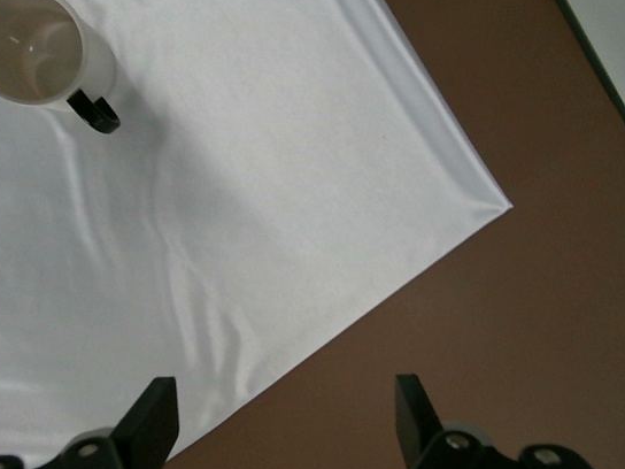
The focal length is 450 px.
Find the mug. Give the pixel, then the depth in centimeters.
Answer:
(31,50), 42.5 centimeters

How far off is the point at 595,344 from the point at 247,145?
1.597 ft

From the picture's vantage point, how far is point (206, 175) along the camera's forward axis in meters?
0.466

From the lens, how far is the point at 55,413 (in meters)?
0.484

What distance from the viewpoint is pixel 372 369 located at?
1.705 ft

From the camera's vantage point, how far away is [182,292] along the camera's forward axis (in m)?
0.481

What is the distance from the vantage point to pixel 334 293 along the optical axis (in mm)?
500

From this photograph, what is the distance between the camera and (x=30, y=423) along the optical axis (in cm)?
48.3

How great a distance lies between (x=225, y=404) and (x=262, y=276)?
153 mm

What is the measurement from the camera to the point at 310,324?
1.648ft

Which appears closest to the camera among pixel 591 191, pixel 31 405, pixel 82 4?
pixel 82 4

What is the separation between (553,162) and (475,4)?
19.8 centimetres

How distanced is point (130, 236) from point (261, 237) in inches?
5.37

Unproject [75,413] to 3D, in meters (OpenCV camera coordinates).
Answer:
(-0.259, 0.195, 0.487)

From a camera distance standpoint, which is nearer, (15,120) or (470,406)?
(15,120)

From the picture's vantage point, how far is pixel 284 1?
0.447 metres

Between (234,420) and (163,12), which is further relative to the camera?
(234,420)

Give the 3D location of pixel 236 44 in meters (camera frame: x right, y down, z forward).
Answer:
(-0.078, -0.194, 0.448)
